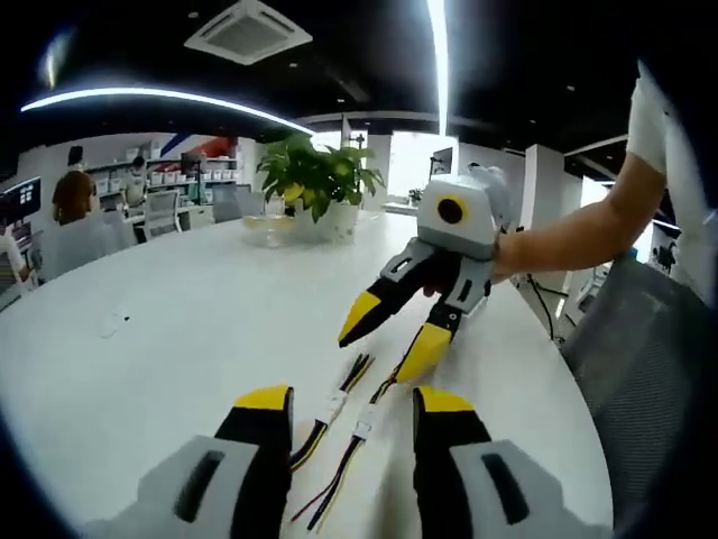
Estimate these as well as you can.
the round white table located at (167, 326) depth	0.23 metres
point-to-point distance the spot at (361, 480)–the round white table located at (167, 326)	0.28 metres
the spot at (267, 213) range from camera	0.73 metres
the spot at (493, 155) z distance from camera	4.37 metres
